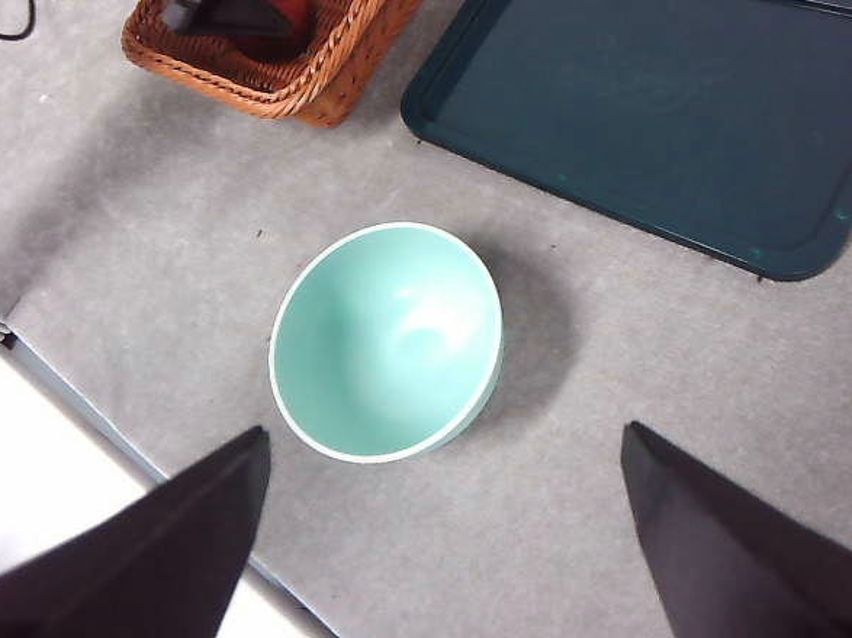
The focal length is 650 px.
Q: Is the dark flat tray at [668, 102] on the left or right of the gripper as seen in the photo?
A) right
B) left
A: A) right
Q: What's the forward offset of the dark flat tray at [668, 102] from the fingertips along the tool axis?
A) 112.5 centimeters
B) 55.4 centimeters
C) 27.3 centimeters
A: C) 27.3 centimeters
